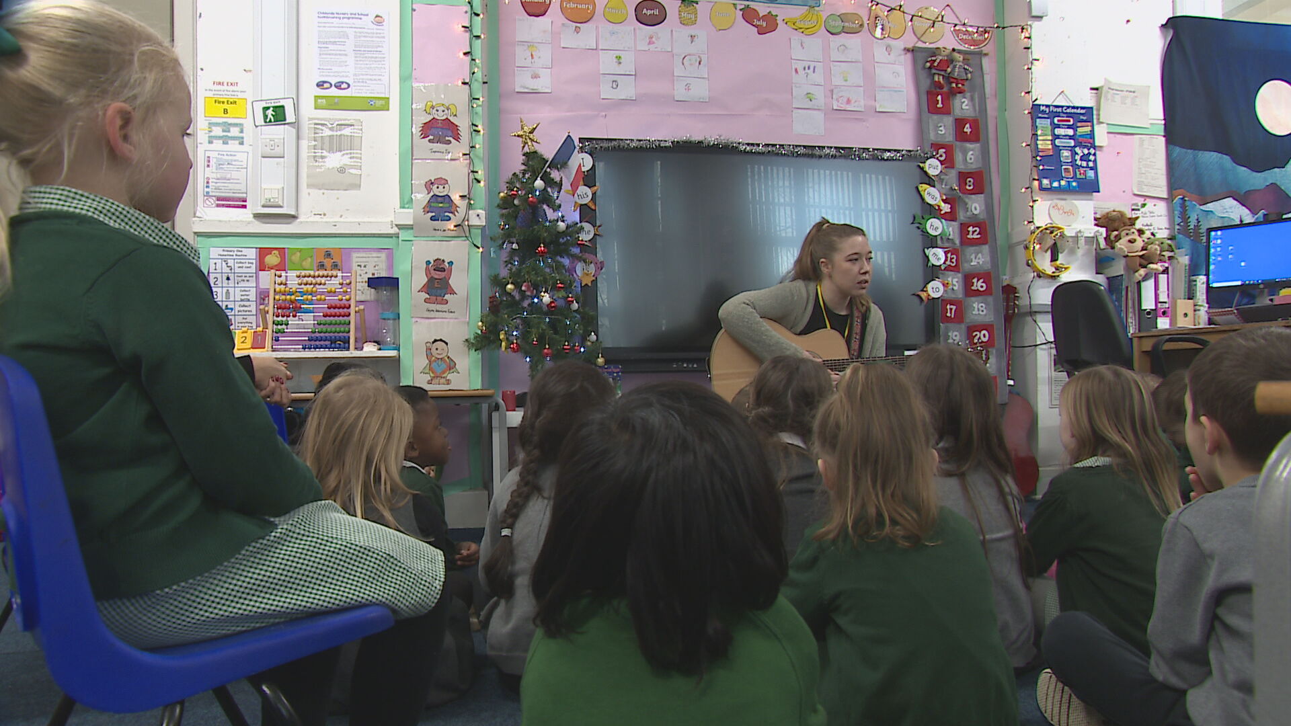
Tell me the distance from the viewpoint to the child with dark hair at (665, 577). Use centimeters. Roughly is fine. 122cm
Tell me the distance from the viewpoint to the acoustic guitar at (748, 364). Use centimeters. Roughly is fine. 332cm
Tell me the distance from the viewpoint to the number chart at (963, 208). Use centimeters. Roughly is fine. 420cm
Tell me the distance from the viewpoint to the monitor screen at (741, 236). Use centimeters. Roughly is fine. 391cm
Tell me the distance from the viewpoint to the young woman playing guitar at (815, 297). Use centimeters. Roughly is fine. 335cm
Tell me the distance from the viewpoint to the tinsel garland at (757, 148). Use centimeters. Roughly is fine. 392cm
